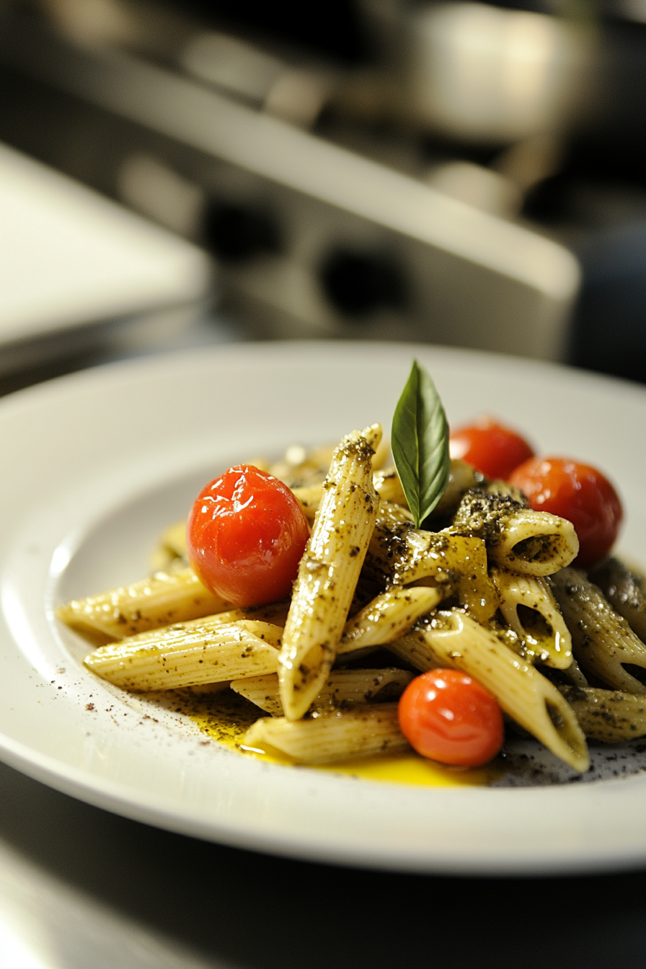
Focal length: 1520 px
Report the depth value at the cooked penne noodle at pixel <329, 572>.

Roughly 9.9 in from the viewpoint.

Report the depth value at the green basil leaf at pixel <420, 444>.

Roughly 10.3 in from the viewpoint.

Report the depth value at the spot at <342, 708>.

Roughly 9.9 in from the viewpoint.

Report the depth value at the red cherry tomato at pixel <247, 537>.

Roughly 10.0 in from the viewpoint.

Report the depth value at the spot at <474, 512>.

Roughly 10.5 in from the viewpoint.

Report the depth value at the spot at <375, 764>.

Roughly 9.7 in from the viewpoint.

